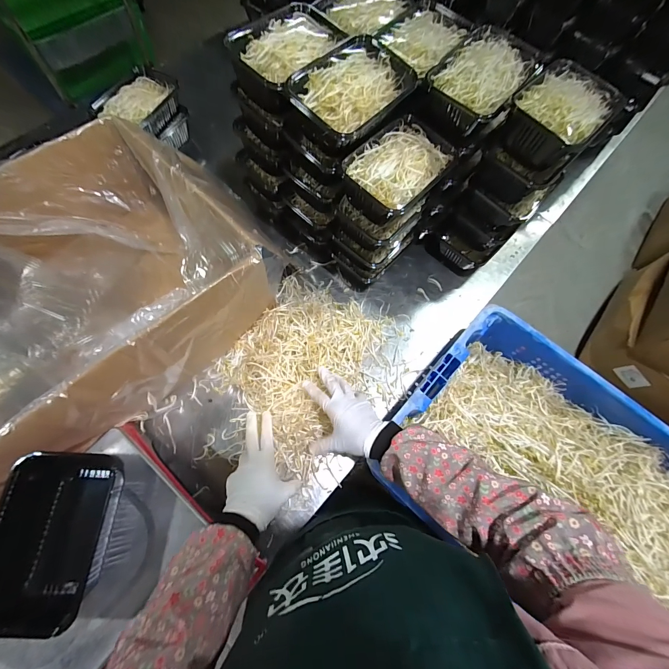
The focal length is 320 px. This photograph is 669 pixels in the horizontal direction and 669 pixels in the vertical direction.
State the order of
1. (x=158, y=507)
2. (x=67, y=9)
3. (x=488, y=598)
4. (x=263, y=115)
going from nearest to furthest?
(x=488, y=598), (x=158, y=507), (x=263, y=115), (x=67, y=9)

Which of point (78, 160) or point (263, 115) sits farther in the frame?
point (78, 160)

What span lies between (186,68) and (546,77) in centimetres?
97.2

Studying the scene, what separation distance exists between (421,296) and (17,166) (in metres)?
0.762

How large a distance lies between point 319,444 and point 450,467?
7.91 inches

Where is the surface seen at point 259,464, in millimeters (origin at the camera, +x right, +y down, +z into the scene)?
(-113, 195, 479)

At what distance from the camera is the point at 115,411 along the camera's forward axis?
48.1 cm

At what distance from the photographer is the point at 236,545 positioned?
1.215 ft

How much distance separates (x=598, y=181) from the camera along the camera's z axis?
6.226 ft

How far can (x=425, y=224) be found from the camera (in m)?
0.694

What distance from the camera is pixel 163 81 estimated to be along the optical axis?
2.380ft

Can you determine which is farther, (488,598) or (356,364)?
(356,364)

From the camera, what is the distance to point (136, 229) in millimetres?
709

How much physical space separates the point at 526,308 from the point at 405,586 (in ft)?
5.647

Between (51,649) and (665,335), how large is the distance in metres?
1.695

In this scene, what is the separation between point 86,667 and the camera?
1.229 ft

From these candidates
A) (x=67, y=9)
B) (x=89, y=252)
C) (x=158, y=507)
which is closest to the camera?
(x=158, y=507)

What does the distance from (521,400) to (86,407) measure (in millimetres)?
730

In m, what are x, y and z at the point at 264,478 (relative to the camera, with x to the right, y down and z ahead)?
(-0.102, 0.209, 0.463)

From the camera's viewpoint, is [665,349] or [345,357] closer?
[345,357]

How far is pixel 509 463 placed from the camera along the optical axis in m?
0.547

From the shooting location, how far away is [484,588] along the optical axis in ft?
0.806

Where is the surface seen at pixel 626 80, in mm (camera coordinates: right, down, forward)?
(691, -601, 758)
